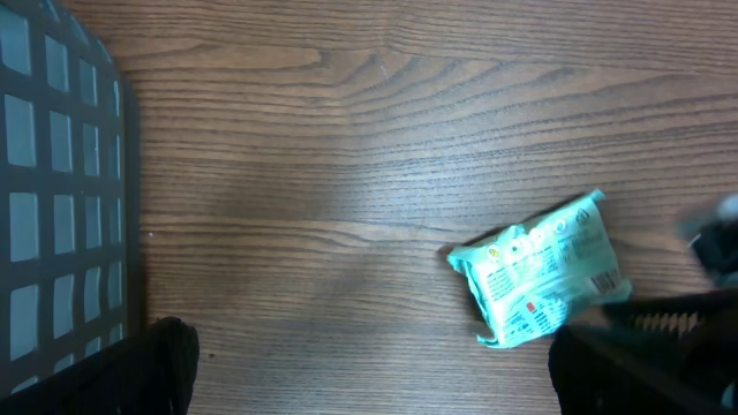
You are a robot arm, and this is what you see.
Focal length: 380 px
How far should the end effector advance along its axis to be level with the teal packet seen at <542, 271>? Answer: about 0.138 meters
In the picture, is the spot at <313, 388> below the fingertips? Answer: yes
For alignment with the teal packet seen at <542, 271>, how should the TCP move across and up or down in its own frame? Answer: right: 0.117 meters; down: 0.077 meters
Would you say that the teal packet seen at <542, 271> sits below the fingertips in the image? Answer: no
